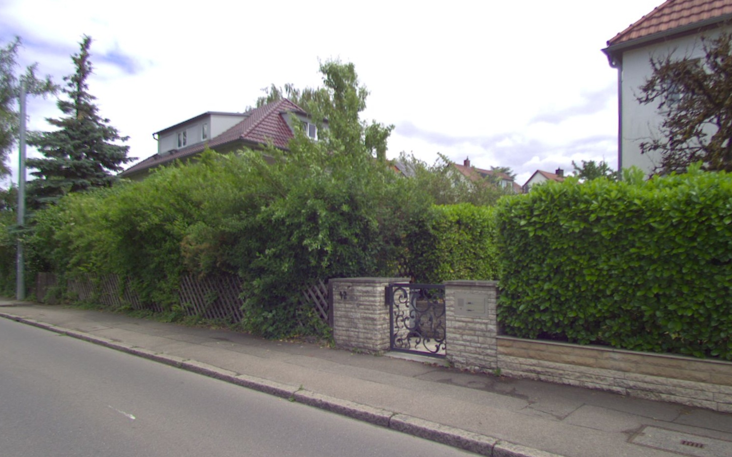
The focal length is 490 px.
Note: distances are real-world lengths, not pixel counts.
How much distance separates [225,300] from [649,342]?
26.9 feet

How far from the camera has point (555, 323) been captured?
217 inches

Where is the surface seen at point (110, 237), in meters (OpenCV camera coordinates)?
(-7.59, 0.26, 14.80)

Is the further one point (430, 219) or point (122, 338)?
point (122, 338)

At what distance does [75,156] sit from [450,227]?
19.1m

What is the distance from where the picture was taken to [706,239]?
173 inches

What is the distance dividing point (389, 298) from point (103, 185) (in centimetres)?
2020

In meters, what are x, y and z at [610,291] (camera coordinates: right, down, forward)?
(2.58, 0.65, 5.14)

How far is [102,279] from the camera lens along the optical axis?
15.7m

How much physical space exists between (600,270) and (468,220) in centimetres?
483

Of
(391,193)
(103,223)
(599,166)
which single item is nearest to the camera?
(391,193)

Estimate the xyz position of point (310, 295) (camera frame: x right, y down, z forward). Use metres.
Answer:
(-0.98, 1.14, 8.65)

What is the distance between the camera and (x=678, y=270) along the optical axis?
4.60m

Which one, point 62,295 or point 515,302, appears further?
point 62,295

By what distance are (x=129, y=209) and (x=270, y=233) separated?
5214 millimetres

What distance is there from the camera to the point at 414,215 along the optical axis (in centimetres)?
873

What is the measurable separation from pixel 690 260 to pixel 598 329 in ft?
4.15

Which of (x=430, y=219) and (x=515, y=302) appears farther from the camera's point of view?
(x=430, y=219)

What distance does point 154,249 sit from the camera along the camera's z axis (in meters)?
12.5

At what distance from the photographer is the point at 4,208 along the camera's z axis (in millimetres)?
33427

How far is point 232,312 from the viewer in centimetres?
1038

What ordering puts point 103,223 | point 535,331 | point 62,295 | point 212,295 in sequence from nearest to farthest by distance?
point 535,331
point 212,295
point 103,223
point 62,295

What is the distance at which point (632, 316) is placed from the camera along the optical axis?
17.1ft
